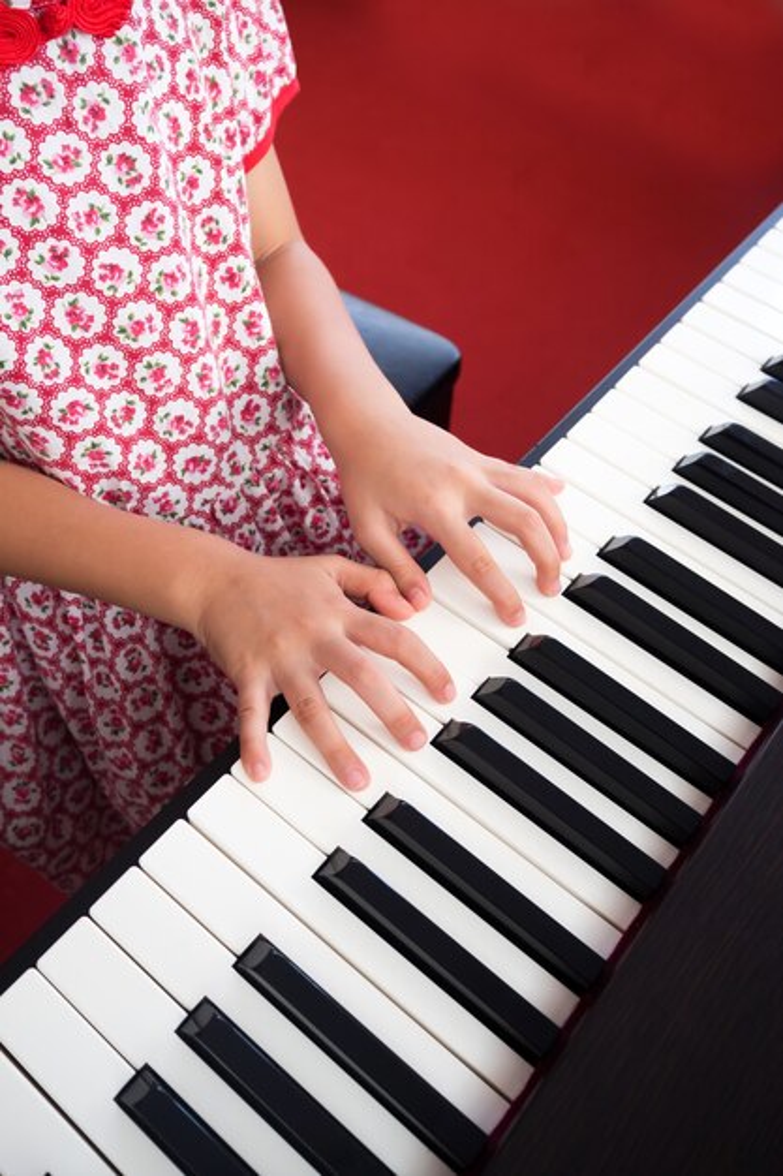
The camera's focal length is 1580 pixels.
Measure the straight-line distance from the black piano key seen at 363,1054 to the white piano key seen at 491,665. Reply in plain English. Approximately 15.5 centimetres.
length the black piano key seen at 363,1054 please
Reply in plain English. around 10.2 centimetres
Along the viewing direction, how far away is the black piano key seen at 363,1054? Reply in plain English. Depth: 51.9 centimetres.
